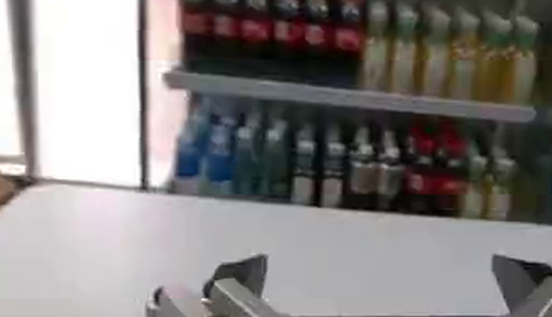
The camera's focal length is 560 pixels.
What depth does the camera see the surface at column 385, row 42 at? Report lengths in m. 1.27
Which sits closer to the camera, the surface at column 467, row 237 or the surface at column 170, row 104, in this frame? surface at column 467, row 237
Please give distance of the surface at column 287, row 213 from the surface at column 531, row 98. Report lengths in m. 0.95
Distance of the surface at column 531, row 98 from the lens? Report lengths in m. 1.28
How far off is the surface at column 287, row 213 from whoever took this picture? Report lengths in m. 0.58
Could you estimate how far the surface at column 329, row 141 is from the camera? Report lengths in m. 1.42
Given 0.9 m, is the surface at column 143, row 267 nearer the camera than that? yep
